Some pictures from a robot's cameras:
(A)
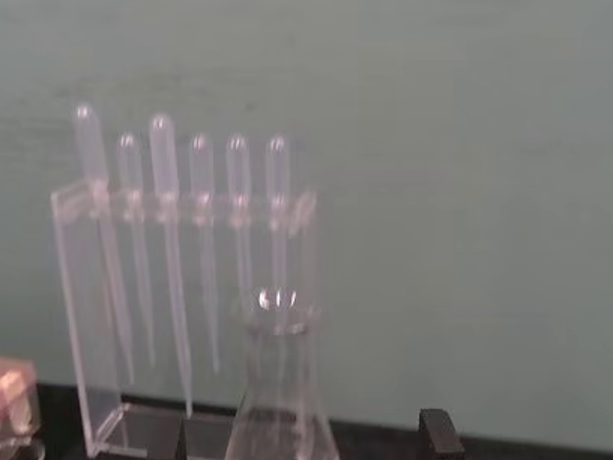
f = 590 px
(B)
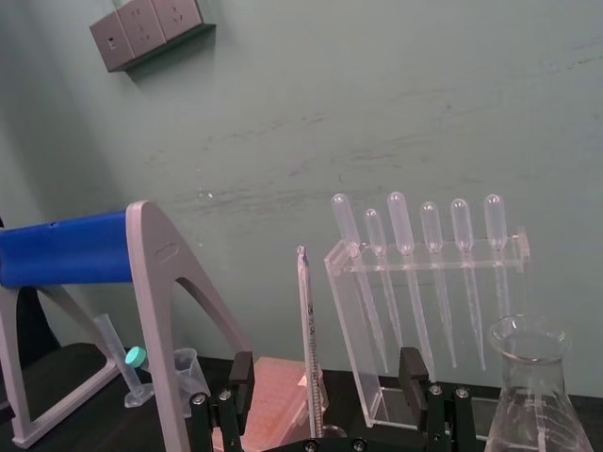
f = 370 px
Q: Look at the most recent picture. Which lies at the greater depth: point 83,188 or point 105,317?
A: Point 83,188
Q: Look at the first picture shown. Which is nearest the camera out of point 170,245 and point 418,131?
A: Point 170,245
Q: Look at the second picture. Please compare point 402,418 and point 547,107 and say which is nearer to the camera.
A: Point 402,418
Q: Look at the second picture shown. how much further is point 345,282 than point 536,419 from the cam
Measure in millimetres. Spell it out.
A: One hundred sixteen millimetres
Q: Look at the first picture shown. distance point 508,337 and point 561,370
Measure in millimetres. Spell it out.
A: Seventy millimetres
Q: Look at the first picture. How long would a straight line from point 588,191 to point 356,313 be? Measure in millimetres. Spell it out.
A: Two hundred eighty-one millimetres
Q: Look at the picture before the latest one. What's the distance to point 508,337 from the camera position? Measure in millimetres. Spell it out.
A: Six hundred eighty-six millimetres
